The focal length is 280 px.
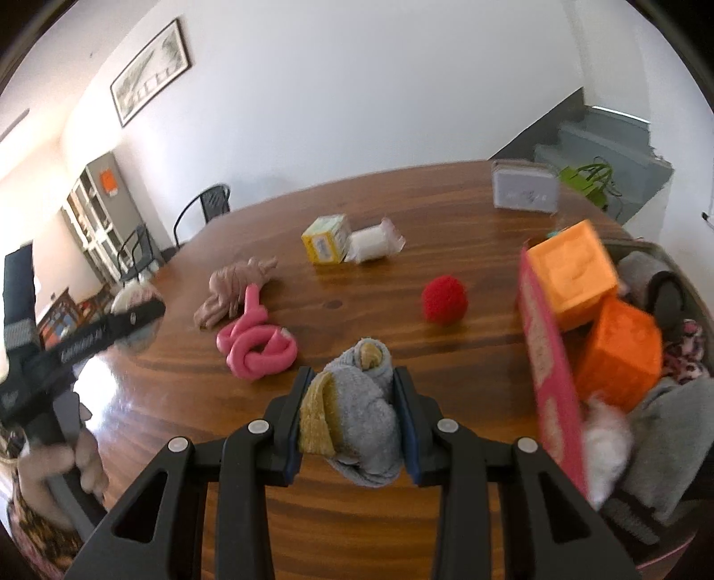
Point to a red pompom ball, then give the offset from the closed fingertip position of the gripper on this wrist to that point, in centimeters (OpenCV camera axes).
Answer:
[445,298], offset (7.3, -4.1, 7.8)

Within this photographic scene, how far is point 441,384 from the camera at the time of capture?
0.185m

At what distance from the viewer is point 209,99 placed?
4.846ft

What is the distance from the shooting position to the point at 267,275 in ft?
1.171

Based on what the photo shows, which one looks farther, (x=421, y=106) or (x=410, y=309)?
(x=421, y=106)

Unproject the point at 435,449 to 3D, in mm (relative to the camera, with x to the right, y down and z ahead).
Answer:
(25, 43, 70)

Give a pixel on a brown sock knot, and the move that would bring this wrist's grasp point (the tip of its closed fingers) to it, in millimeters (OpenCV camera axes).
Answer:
[237, 286], offset (-137, -58, 177)

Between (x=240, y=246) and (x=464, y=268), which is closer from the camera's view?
(x=464, y=268)

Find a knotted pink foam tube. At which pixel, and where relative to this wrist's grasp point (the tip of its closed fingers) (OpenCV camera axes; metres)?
(257, 346), offset (-0.088, 0.002, 0.111)

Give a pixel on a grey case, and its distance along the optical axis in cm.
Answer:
(527, 190), 32.1 cm

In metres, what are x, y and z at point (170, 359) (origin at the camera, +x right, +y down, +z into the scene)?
(-0.233, 0.071, 0.292)

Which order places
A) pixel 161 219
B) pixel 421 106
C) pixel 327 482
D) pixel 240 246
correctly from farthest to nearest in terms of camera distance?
pixel 161 219, pixel 421 106, pixel 240 246, pixel 327 482

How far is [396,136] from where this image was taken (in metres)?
1.539

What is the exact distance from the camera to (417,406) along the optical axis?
0.287ft

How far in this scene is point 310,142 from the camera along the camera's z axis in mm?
1673

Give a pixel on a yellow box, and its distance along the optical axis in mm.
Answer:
[326, 239], 329 mm

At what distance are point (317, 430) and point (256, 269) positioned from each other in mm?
285

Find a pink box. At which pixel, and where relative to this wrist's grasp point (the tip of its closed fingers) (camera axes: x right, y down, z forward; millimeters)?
(551, 370), offset (117, 3, -3)

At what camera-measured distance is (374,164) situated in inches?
67.11

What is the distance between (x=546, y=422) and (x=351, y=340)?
17.3cm

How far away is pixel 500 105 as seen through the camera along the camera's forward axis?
1.196 metres

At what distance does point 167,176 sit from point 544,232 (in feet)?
9.623

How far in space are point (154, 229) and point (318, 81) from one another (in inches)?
97.71
